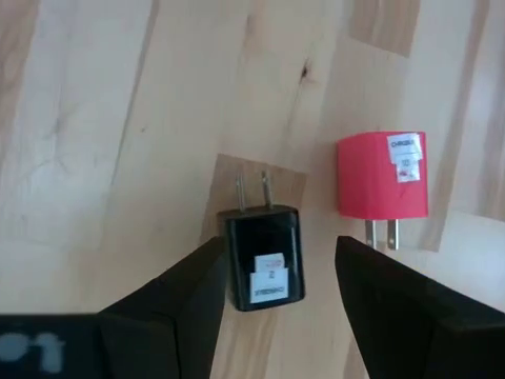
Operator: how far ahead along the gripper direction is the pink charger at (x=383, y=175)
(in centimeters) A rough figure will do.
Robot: 4 centimeters
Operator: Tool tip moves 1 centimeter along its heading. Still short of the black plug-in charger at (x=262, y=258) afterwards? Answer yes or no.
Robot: Yes
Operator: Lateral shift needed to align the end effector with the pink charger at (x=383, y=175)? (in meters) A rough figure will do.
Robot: 0.05 meters right
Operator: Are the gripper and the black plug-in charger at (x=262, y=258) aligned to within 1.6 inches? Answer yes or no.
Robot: Yes
